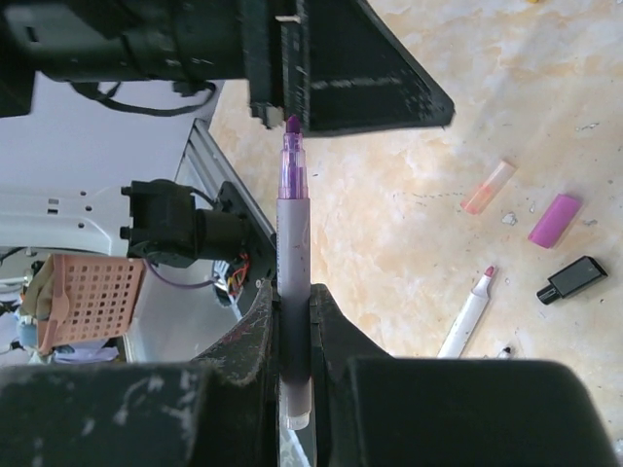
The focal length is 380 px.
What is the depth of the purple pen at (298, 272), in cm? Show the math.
Real span ≈ 1.0 cm
Edges: (277, 273), (310, 272)
Span in the image = √((310 - 277)² + (273 - 272)²) = 33 px
Depth = focal length × real span / span in the image = 380 × 1.0 / 33 = 11.5 cm
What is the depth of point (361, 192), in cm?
34.6
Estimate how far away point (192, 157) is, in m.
0.692
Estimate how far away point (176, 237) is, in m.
0.407
